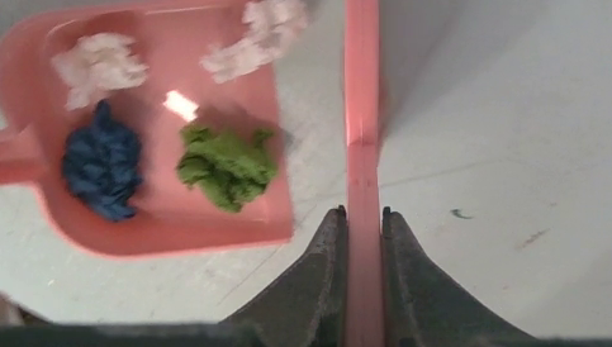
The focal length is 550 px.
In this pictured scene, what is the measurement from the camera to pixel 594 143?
10.72 inches

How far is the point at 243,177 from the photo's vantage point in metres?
0.298

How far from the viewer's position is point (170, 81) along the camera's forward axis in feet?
0.948

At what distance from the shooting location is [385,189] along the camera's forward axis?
0.999 feet

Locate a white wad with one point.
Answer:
(96, 66)

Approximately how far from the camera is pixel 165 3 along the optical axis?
266mm

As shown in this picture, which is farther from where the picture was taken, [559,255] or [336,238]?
[559,255]

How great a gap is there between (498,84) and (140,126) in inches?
7.47

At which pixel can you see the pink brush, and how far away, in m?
(363, 43), 0.157 m

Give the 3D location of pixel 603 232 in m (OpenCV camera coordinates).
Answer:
(0.173, 0.034, 0.299)

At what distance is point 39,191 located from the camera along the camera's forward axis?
0.298 meters

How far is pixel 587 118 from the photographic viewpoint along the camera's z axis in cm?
26.6

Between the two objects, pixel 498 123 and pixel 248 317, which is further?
pixel 498 123

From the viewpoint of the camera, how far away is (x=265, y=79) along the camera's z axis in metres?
0.281

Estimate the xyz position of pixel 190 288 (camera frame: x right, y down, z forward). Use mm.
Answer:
(-72, 73, 363)

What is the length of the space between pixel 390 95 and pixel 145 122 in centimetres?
13.2

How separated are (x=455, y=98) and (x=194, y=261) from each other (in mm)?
189

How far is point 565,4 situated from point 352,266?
0.201 meters

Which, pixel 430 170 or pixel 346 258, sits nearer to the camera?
pixel 346 258

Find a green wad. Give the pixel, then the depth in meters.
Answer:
(226, 164), 0.293 meters
